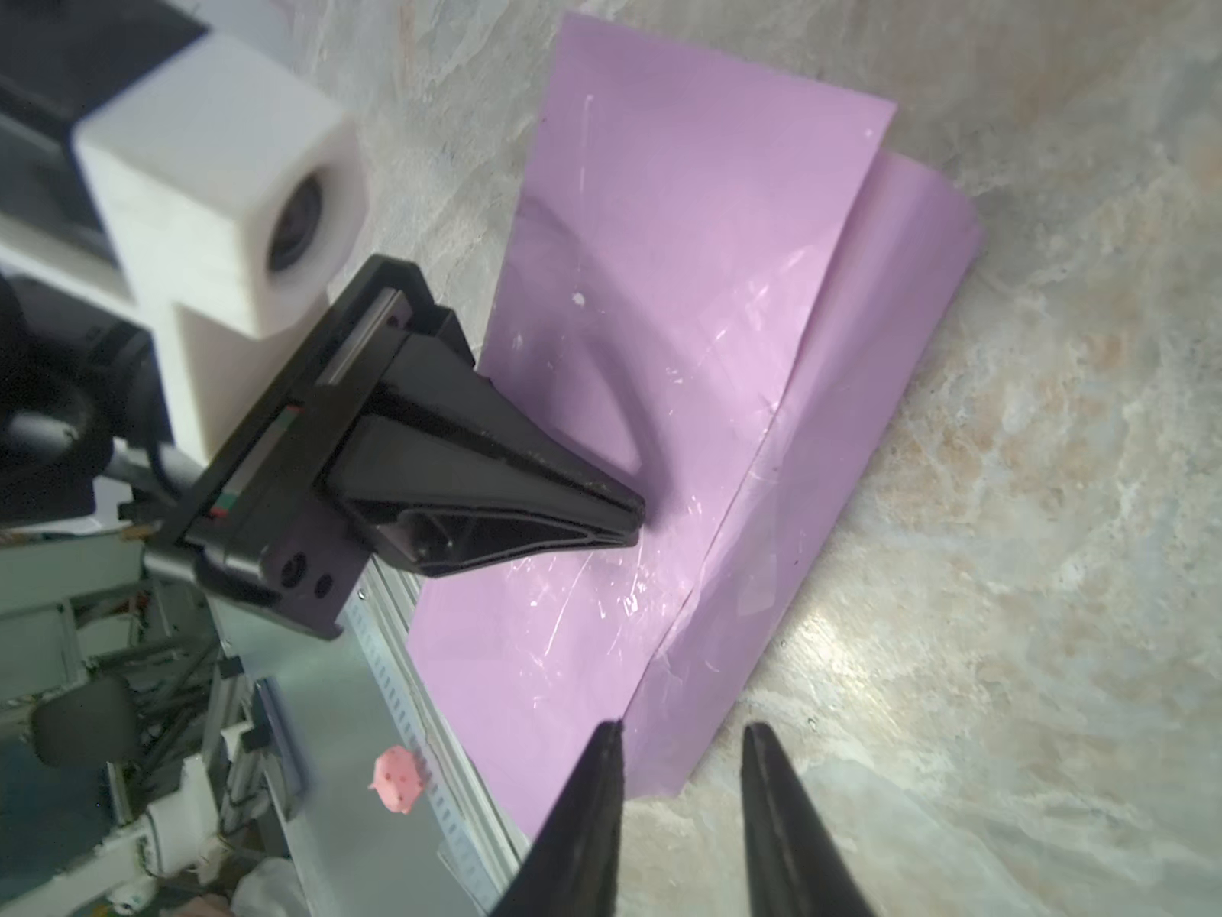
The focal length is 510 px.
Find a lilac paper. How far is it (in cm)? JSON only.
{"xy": [698, 160], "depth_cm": 13.3}
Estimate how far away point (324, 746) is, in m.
0.57
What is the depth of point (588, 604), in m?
0.18
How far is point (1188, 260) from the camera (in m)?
0.14
